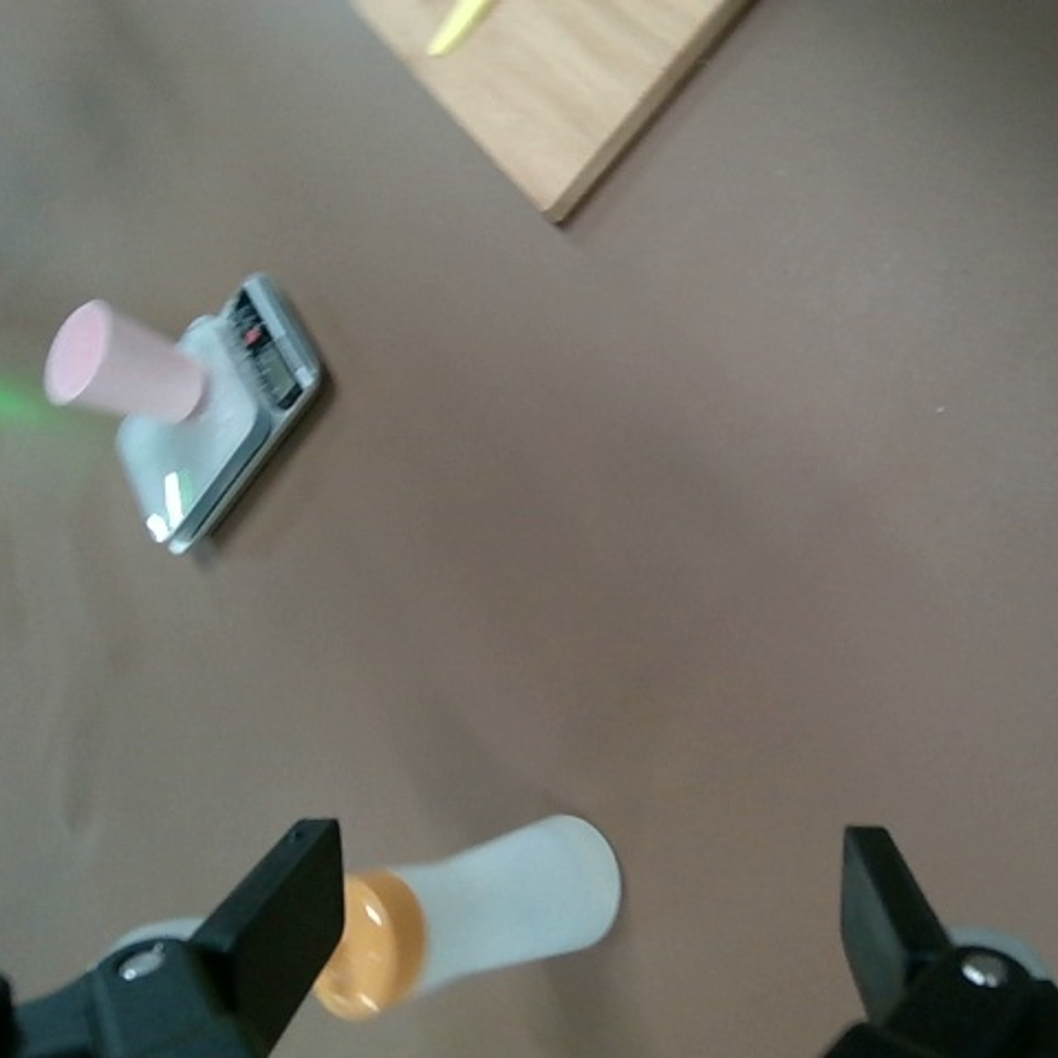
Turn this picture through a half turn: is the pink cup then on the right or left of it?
Right.
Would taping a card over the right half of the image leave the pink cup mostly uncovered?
Yes.
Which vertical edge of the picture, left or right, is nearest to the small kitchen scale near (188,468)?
Left.
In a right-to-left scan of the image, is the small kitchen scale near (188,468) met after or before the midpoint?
After.
